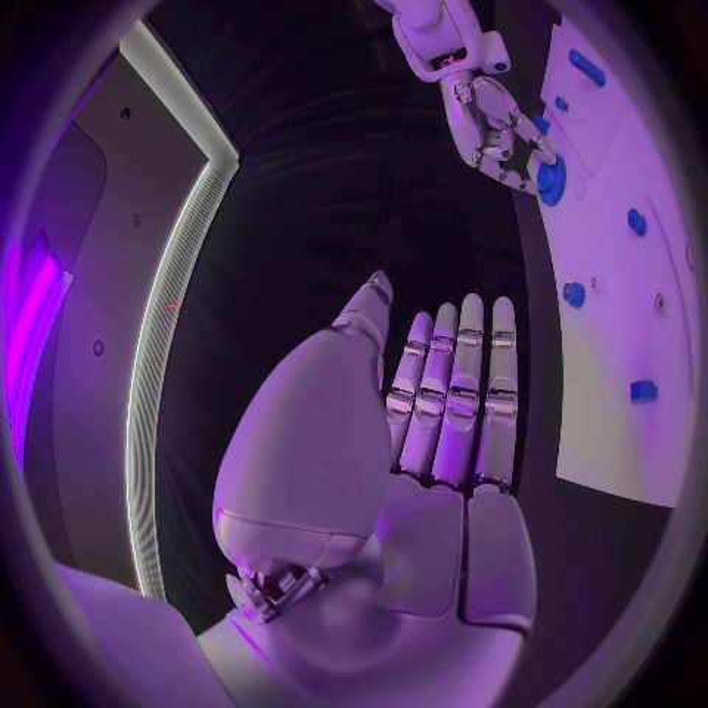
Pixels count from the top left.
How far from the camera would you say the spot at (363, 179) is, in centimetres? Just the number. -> 72.7
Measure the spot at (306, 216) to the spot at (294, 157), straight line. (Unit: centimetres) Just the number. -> 46.7
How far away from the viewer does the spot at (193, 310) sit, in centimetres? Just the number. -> 87.7
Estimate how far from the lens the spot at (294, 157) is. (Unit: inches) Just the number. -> 35.5
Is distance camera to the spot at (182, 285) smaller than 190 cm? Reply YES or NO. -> YES
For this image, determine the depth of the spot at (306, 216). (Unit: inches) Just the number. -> 30.4
